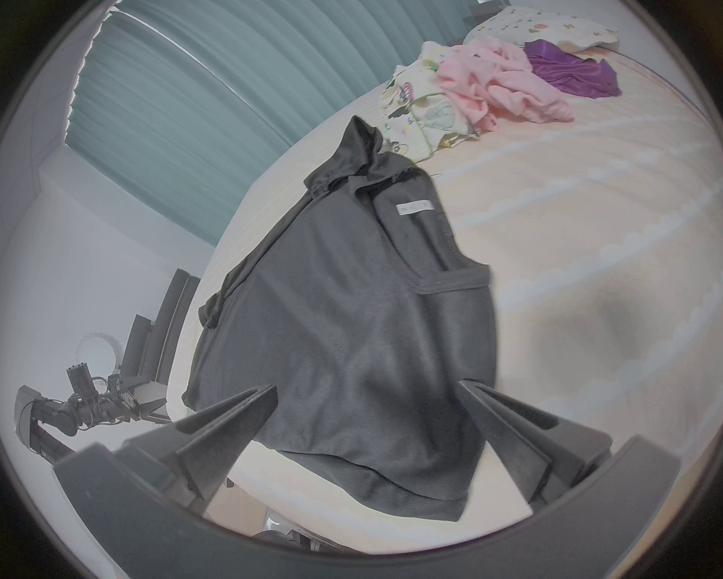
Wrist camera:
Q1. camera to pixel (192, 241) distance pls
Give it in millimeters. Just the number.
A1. 1832

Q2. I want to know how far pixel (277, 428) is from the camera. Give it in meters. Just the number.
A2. 0.164

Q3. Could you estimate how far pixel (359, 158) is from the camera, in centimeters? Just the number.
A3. 25.1

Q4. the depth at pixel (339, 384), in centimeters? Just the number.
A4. 14.8

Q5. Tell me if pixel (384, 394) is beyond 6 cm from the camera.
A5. Yep

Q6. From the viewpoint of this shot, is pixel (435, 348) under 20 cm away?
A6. Yep

